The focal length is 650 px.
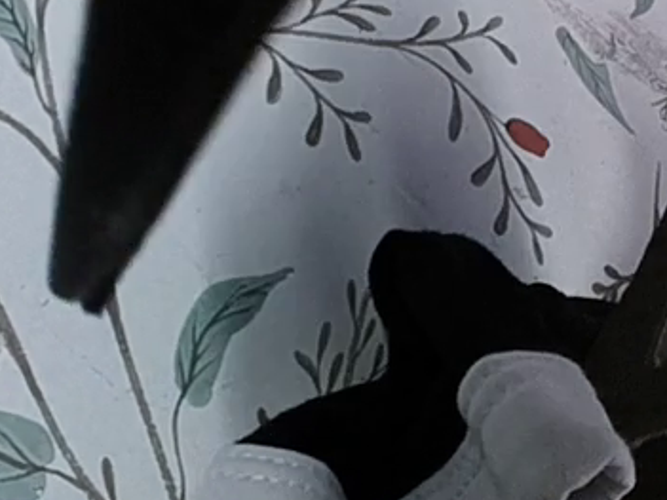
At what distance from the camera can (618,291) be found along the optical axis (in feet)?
0.43

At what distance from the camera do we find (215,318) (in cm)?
10.7

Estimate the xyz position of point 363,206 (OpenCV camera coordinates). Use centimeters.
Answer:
(0.6, -0.8, 12.1)

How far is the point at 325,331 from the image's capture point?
0.11 m

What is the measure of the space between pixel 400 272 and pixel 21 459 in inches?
2.74

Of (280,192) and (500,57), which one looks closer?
(280,192)

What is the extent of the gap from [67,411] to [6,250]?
0.096 feet

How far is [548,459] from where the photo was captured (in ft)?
0.21

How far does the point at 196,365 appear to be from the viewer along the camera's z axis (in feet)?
0.34

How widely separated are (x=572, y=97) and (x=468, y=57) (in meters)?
0.03

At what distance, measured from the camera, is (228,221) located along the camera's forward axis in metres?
0.11

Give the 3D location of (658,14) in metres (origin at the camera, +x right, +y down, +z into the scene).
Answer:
(0.096, -0.071, 0.167)

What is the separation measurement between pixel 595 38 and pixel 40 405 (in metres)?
0.15

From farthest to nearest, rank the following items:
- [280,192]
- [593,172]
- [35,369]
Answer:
1. [593,172]
2. [280,192]
3. [35,369]

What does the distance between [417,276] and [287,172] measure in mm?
32

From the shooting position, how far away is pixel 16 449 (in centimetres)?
9.1

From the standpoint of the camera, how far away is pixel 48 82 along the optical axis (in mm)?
110

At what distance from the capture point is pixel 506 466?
6.7cm

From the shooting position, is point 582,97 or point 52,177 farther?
point 582,97

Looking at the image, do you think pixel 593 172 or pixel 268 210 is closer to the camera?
pixel 268 210

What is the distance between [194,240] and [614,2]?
13.4 cm

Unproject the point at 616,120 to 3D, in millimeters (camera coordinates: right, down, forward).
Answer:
(70, -32, 147)

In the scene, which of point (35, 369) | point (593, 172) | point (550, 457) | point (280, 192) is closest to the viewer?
point (550, 457)
